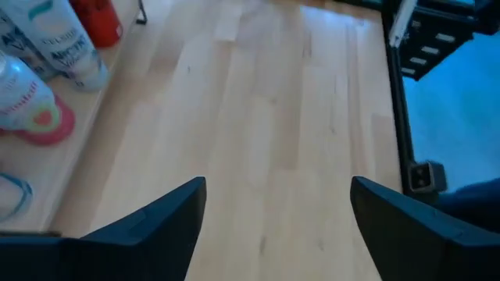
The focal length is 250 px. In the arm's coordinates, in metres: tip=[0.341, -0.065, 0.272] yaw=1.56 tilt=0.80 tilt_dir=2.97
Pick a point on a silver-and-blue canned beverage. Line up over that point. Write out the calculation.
Silver-and-blue canned beverage: at (45, 19)
Where the gripper would land: (228, 238)
Offset right in the image ~ -0.206 m
Offset up in the image ~ 0.194 m
Image right, in the arm's axes = (cos(yaw), sin(yaw)) = (cos(1.56), sin(1.56)) = (0.011, 1.000)
Image up, in the arm's axes = (-sin(yaw), cos(yaw)) = (-1.000, 0.011)
Move = offset right * image right + offset up * image up = -0.206 * (0.011, 1.000) + 0.194 * (-1.000, 0.011) = (-0.196, -0.204) m
Goal = tip + move = (0.341, -0.065) + (-0.196, -0.204) = (0.145, -0.269) m
Length of the move = sqrt((-0.196)**2 + (-0.204)**2) = 0.283 m
Lined up already (within 0.02 m)? 0.283 >= 0.02, so no
